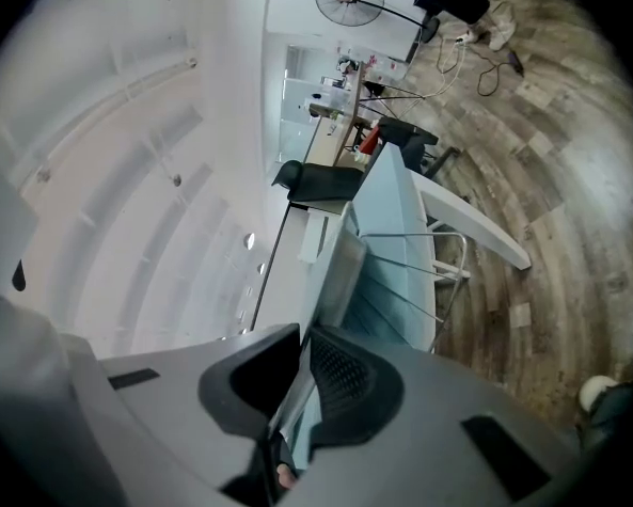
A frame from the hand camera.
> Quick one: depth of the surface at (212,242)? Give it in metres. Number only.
4.06
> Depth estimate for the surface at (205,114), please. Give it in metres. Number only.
2.18
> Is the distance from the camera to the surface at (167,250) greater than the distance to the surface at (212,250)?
No.
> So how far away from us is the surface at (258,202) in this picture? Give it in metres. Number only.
4.26
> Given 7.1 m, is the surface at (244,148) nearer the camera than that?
Yes.
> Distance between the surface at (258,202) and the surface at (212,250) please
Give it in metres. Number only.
1.91
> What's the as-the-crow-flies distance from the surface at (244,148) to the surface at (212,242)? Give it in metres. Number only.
2.68
